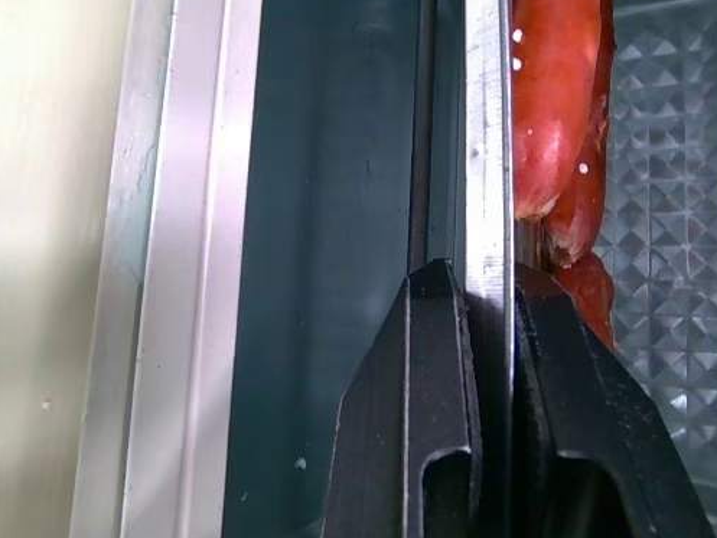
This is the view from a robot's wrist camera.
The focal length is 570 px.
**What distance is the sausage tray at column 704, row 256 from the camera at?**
~23 cm

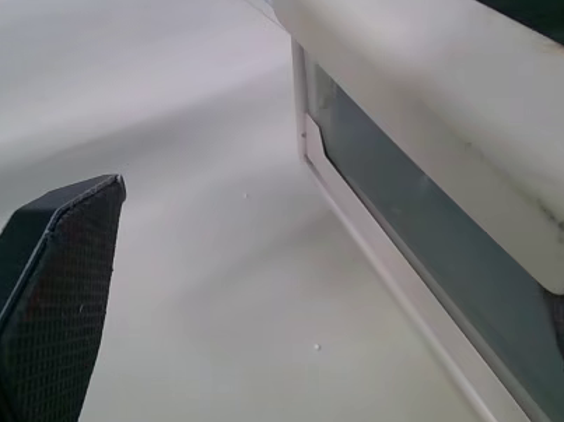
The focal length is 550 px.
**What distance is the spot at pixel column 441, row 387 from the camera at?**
~23 cm

